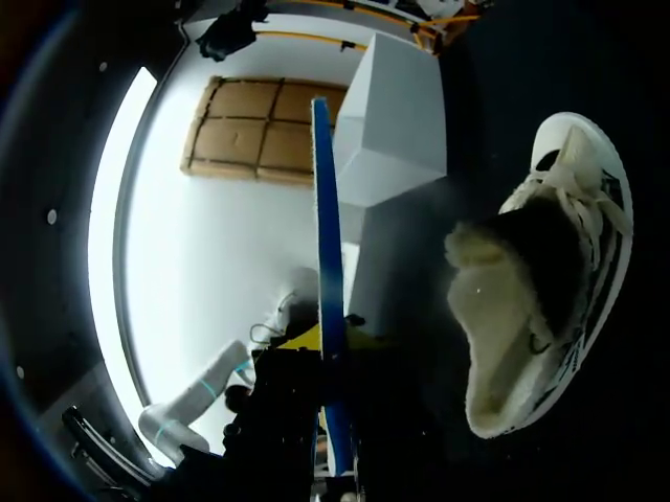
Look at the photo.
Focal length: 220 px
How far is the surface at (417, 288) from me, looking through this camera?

From the lens, the surface at (417, 288) is about 34.0 centimeters away.

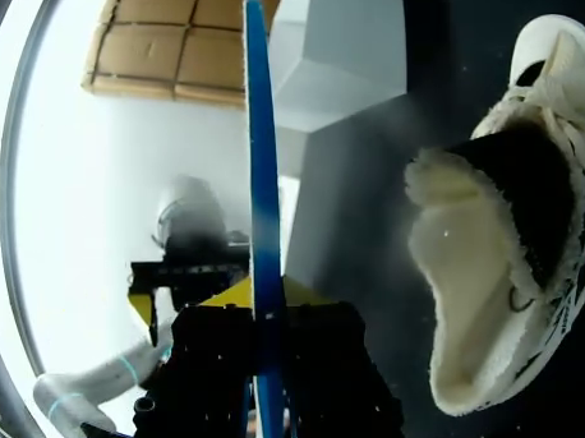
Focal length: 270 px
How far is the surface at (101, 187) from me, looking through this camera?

From the lens, the surface at (101, 187) is about 124.3 centimeters away.

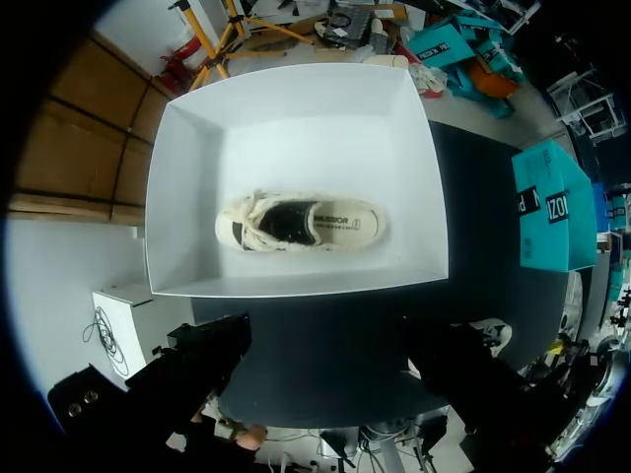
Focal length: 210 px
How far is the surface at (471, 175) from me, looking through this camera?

From the lens, the surface at (471, 175) is about 34.3 centimeters away.

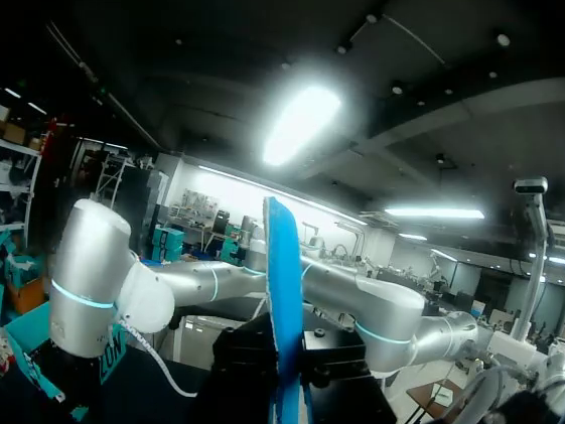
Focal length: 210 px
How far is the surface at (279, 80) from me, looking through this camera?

From the lens, the surface at (279, 80) is about 172.6 centimeters away.

